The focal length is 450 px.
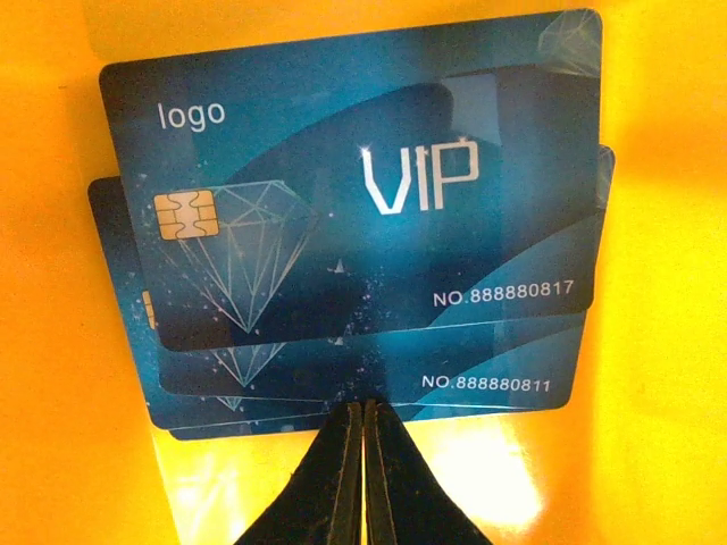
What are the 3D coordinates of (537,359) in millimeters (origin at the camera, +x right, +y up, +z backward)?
(36, -18, -91)

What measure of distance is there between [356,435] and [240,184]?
5.0 centimetres

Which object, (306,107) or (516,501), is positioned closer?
(306,107)

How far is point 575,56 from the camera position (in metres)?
0.075

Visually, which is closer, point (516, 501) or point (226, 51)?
point (226, 51)

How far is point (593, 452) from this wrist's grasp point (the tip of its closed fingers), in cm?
5.2

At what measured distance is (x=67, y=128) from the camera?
0.255 feet

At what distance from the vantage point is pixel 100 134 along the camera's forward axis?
0.079m

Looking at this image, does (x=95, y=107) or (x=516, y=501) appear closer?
(x=95, y=107)

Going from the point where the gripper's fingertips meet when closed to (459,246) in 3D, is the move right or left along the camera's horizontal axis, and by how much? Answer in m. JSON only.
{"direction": "right", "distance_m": 0.018}

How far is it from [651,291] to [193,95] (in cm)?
9.1

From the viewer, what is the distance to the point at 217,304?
0.284ft

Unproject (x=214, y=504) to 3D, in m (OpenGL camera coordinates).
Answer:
(-0.034, -0.055, -0.102)

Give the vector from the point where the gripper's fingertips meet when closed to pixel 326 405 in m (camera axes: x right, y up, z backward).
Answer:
(-0.008, 0.005, 0.002)

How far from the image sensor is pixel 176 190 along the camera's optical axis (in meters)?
0.081

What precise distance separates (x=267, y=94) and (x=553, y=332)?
2.76 inches

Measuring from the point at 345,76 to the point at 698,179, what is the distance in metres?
0.064

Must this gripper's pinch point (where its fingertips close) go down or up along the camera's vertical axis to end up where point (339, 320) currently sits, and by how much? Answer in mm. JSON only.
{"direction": "up", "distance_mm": 24}

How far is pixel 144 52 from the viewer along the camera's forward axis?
75mm

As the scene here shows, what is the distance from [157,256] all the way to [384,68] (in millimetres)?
54

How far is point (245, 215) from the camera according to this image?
0.268 ft

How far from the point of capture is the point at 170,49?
0.075 meters

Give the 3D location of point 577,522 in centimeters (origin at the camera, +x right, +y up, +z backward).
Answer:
(5.1, -6.0, -10.5)

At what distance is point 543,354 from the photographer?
0.090 metres

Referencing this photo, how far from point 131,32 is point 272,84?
0.025m
